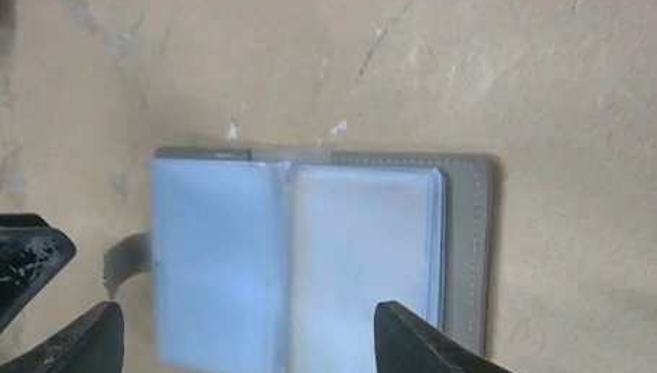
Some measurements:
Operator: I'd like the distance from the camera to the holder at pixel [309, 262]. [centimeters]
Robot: 23.6 centimeters
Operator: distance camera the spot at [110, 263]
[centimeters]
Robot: 32.2 centimeters
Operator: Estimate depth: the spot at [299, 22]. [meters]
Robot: 0.244 meters
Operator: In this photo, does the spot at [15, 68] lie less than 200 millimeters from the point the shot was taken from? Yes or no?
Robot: no
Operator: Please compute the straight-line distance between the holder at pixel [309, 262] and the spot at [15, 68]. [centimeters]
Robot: 24.6 centimeters
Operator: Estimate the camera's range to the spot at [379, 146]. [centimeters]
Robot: 22.9 centimeters
